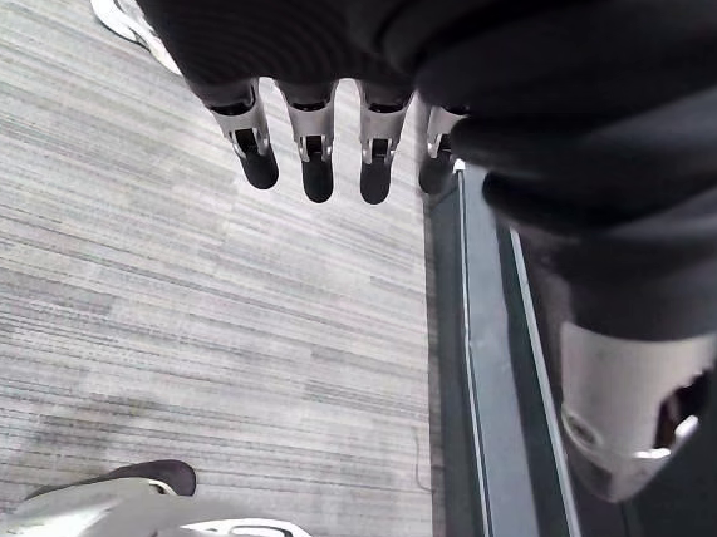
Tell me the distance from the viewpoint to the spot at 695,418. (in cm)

7.5 cm

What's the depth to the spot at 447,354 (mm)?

771 mm

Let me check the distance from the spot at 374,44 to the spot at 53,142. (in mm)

785 mm

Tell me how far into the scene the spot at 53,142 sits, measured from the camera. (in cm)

64.5 cm

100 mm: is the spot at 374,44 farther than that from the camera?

no

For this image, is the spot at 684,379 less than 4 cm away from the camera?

no

